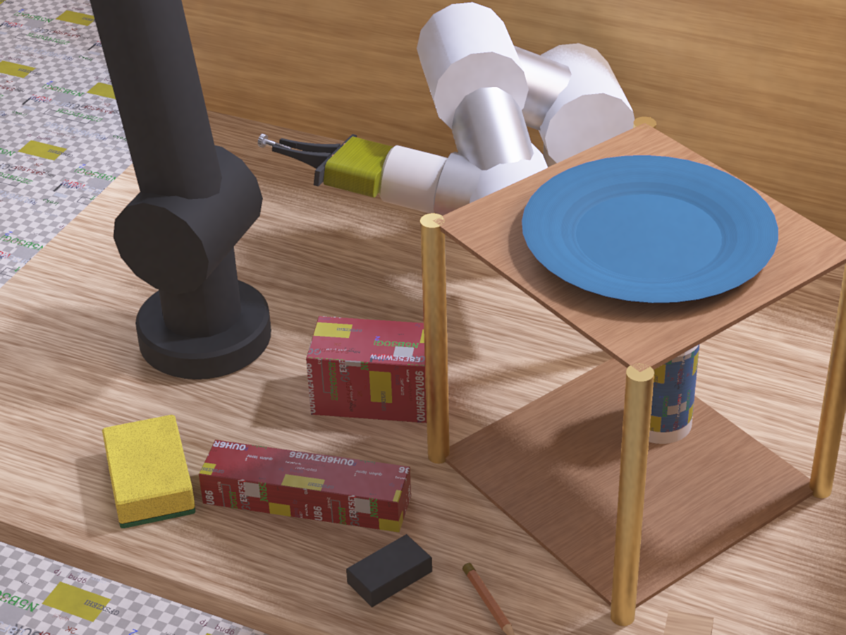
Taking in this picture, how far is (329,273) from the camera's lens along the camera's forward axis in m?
1.881

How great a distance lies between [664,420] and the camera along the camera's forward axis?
63.83 inches

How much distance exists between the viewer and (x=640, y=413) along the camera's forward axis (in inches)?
51.68

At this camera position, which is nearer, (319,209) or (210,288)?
(210,288)

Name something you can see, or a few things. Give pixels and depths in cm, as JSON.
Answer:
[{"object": "sponge", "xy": [148, 471], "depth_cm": 158.5}]

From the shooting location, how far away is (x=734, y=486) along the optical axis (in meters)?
1.592

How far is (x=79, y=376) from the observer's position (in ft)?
5.746

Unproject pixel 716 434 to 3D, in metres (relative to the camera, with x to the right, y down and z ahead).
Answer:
(0.289, 0.115, 1.649)

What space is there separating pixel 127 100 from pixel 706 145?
665 mm

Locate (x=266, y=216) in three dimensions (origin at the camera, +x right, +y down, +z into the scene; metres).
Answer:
(-0.184, -0.119, 1.972)

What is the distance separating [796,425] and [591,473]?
0.219 m

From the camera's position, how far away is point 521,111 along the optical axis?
5.655 ft

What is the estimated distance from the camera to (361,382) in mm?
1657

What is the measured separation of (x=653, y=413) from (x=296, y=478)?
0.350 meters

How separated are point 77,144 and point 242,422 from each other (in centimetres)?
226.2

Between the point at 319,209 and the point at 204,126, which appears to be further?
the point at 319,209

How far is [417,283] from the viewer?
6.112 ft

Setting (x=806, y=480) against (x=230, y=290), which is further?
(x=230, y=290)
